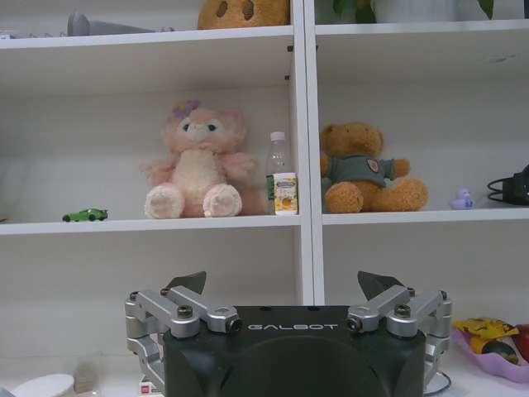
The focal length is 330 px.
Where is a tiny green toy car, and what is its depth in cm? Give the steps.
Location: (92, 214)
Edges: (63, 215), (107, 214)
Size in pixels = √((107 − 63)² + (215 − 214)²) = 44 px
Physical size ≈ 8.2 cm
Distance from the camera = focal length × physical size / size in pixels = 330 × 8.2 / 44 = 61.5 cm
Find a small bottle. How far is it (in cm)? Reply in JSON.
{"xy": [282, 182], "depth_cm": 61.6}
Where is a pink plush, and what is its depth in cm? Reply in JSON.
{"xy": [195, 182], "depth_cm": 67.4}
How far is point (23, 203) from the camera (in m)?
0.83
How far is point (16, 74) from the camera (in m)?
0.69
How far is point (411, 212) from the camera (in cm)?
62.1
